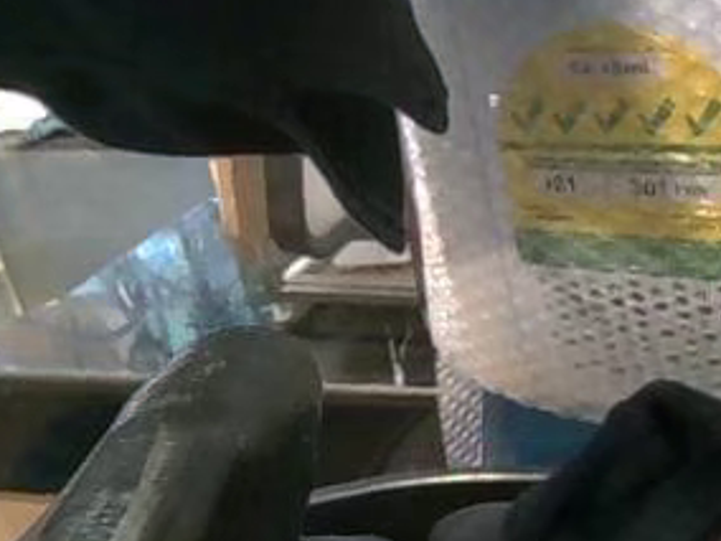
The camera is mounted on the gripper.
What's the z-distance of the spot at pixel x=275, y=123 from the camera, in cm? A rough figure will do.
Estimated at 25 centimeters.
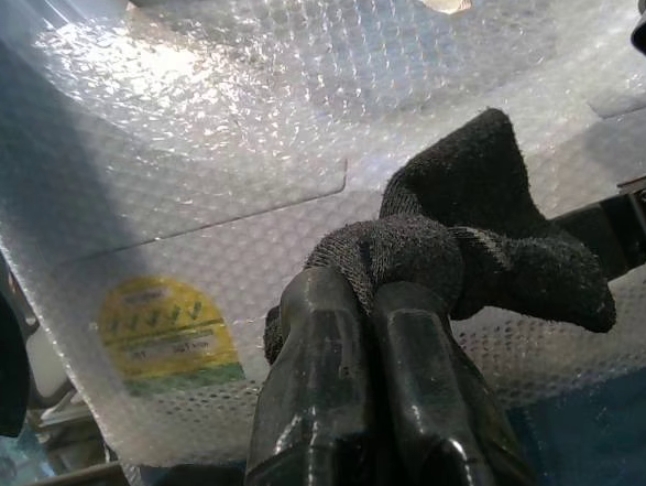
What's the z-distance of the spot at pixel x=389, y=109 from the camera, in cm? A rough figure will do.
Estimated at 23 centimeters.
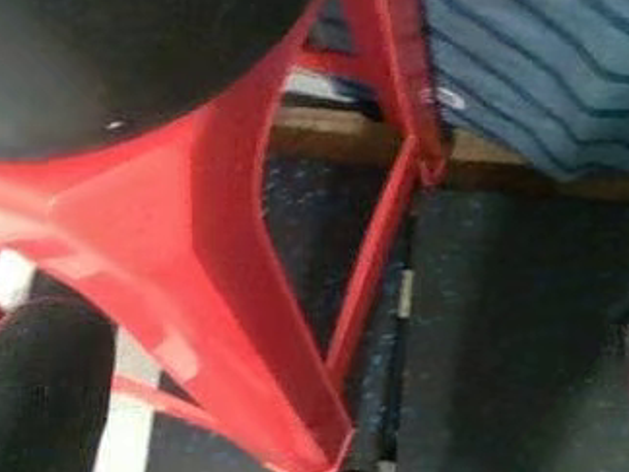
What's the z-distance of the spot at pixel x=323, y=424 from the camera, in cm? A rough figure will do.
Estimated at 50 centimeters.
